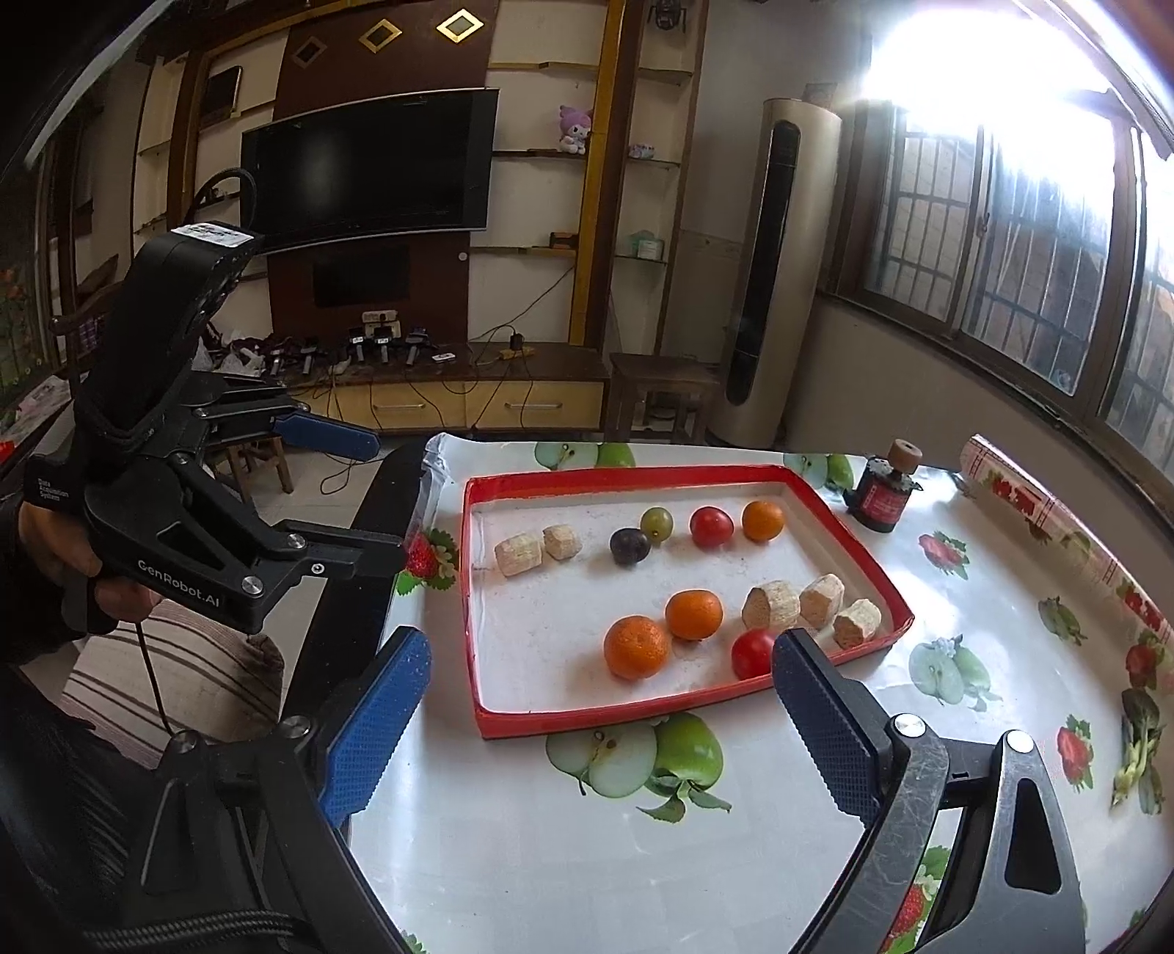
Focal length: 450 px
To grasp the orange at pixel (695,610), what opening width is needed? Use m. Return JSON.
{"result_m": 0.035}

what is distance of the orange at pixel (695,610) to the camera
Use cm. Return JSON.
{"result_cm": 25.8}

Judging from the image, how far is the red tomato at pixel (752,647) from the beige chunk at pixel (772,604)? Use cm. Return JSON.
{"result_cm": 3.4}

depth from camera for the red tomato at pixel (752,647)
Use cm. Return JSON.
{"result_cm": 24.2}

